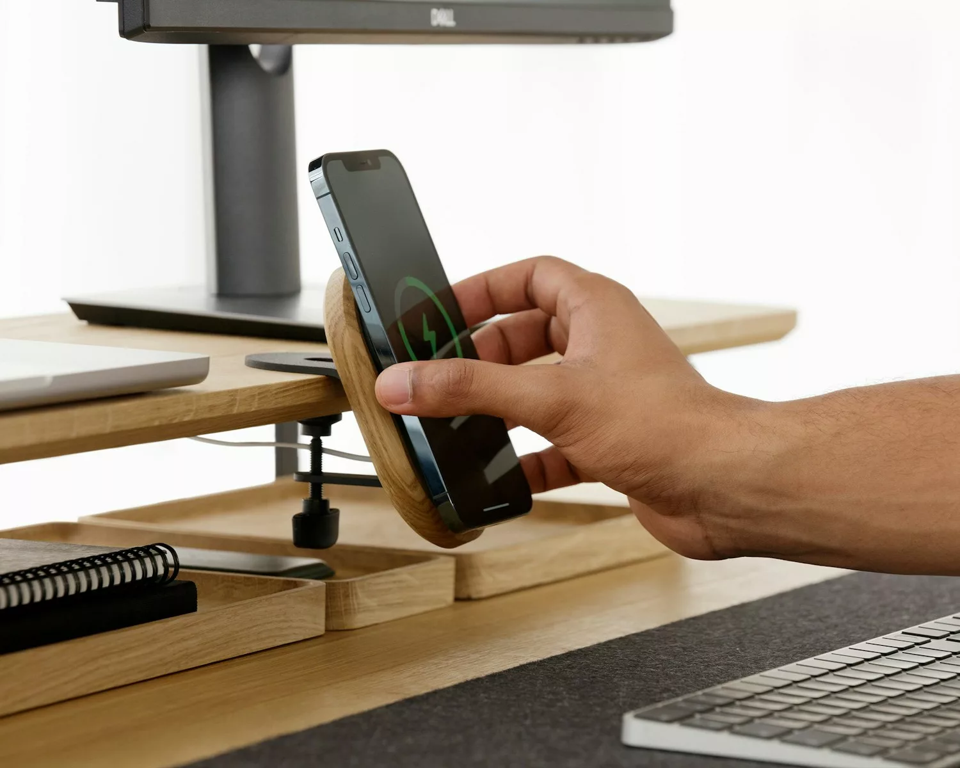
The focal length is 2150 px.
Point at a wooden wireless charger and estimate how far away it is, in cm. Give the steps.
Pixel: (366, 415)
Edge pixels: (328, 282), (437, 545)
Apparent size = sqrt((437 - 328)^2 + (545 - 282)^2) = 285 px
Physical size: about 10.2 cm
Depth = focal length * physical size / apparent size = 2150 * 10.2 / 285 = 76.9 cm
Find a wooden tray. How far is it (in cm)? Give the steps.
Pixel: (381, 527)
Edge pixels: (88, 518), (664, 551)
Apparent size = sqrt((664 - 88)^2 + (551 - 518)^2) = 577 px
Physical size: about 25.0 cm
Depth = focal length * physical size / apparent size = 2150 * 25.0 / 577 = 93.2 cm
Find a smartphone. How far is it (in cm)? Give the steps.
Pixel: (416, 331)
Edge pixels: (347, 153), (491, 524)
Apparent size = sqrt((491 - 347)^2 + (524 - 153)^2) = 398 px
Physical size: about 14.8 cm
Depth = focal length * physical size / apparent size = 2150 * 14.8 / 398 = 79.9 cm
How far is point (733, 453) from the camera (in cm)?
75.4
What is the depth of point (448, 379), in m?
0.738
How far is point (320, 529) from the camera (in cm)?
83.1
